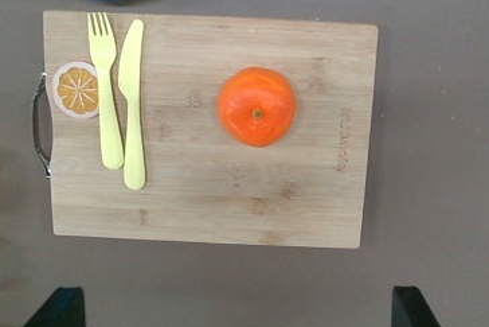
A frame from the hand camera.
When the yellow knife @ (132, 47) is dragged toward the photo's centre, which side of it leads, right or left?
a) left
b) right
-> b
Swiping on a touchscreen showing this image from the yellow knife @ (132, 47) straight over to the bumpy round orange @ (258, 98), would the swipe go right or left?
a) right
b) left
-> a
